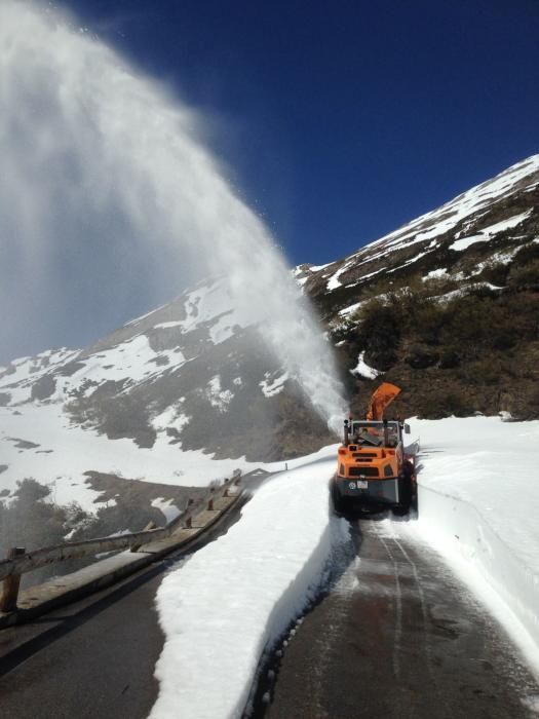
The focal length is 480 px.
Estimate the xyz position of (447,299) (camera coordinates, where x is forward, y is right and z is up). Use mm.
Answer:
(39469, 14599, 4937)

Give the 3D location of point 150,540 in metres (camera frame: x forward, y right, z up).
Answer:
(8.89, -2.20, -3.36)

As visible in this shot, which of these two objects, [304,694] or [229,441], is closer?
[304,694]

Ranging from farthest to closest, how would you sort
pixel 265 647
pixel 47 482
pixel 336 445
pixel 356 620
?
pixel 47 482 → pixel 336 445 → pixel 356 620 → pixel 265 647

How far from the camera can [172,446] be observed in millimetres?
43594

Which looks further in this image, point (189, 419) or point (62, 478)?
point (189, 419)

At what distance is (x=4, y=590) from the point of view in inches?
198

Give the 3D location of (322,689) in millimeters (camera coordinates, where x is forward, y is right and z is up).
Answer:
(3918, 436, -2693)

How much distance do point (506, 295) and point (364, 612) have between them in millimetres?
35976

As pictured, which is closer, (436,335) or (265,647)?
(265,647)

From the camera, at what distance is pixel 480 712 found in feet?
12.0

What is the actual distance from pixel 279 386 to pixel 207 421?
24.9ft

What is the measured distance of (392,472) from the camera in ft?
41.1

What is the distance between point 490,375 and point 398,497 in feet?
73.7

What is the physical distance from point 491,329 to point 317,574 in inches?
1238

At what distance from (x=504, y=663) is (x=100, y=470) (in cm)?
3867

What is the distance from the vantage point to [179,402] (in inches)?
2108

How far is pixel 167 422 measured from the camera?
49.9m

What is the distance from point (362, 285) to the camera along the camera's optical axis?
189 ft

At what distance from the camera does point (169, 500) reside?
27.8 meters

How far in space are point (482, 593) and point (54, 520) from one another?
1058 inches

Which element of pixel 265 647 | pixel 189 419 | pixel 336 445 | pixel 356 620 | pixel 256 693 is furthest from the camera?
pixel 189 419

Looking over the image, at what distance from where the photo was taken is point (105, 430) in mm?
55375
